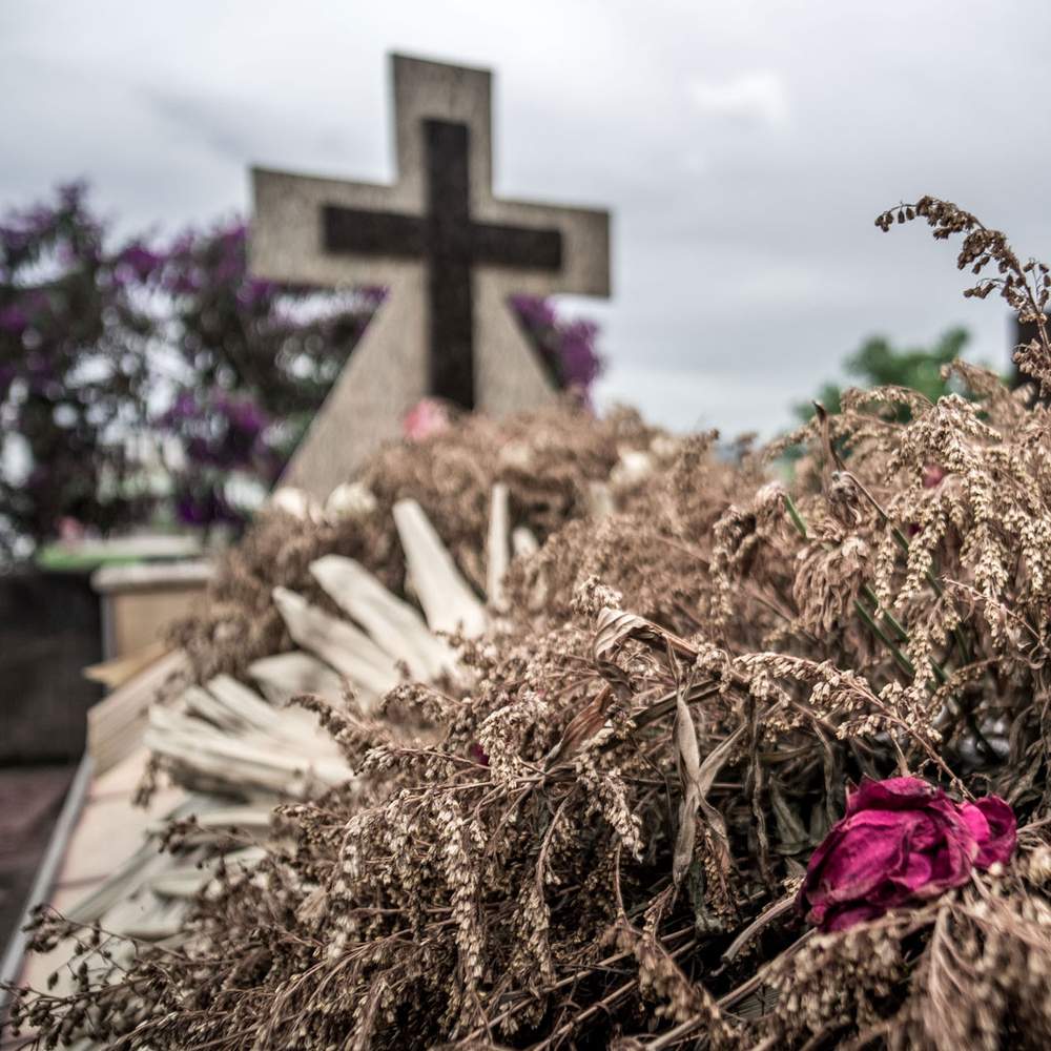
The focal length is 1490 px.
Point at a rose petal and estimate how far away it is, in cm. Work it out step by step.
Position in the image: (863, 856)
Edges: (811, 901), (918, 813)
Apparent span = sqrt((918 - 811)^2 + (901 - 813)^2) = 139 px
True span ≈ 3.7 cm
Distance from the camera = focal length * true span / apparent span = 1490 * 3.7 / 139 = 39.7 cm
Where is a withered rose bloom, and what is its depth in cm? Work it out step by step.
Position in the image: (901, 849)
Edges: (800, 891), (1008, 807)
Apparent span = sqrt((1008 - 800)^2 + (891 - 807)^2) = 224 px
True span ≈ 6.0 cm
Distance from the camera = focal length * true span / apparent span = 1490 * 6.0 / 224 = 39.9 cm
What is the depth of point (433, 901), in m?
0.43
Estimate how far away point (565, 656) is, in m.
0.43
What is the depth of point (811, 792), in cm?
43.4
